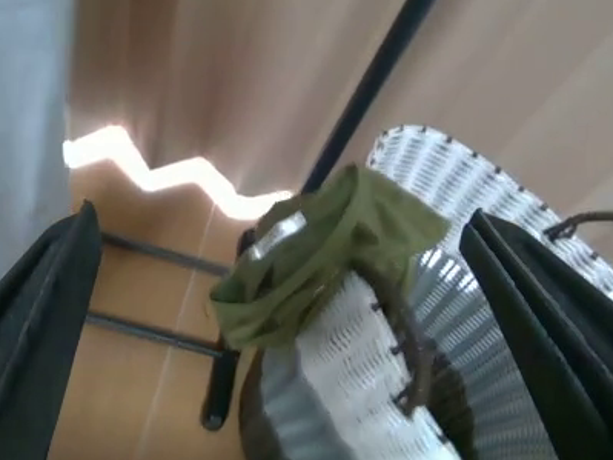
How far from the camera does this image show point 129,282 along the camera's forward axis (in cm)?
75.8

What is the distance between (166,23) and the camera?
2.392 feet

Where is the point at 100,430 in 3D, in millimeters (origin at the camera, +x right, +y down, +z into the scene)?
(-280, 272, 638)

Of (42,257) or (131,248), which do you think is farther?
(131,248)

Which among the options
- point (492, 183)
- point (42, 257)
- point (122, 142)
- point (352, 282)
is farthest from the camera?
point (122, 142)

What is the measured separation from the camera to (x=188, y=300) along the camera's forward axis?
77.9cm

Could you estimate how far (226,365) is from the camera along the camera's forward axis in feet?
2.377

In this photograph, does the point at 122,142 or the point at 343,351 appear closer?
the point at 343,351

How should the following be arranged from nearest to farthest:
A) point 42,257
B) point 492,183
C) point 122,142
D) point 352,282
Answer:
point 42,257 < point 352,282 < point 492,183 < point 122,142

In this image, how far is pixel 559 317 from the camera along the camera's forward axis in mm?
107

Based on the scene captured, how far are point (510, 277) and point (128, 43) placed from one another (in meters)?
0.768

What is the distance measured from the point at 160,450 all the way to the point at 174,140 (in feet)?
1.773

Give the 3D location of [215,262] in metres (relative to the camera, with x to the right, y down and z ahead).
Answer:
(-0.155, 0.055, 0.832)

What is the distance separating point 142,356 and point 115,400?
2.88 inches

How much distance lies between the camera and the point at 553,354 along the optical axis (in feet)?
0.356

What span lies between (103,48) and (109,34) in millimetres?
29

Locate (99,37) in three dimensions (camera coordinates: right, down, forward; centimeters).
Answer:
(-31.8, -29.5, 73.8)

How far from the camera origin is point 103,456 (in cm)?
62.5

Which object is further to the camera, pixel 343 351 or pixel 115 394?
pixel 115 394

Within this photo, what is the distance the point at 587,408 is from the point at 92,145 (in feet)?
2.885

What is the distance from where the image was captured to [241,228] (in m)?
0.900

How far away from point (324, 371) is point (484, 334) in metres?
0.290

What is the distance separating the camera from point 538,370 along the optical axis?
113 millimetres
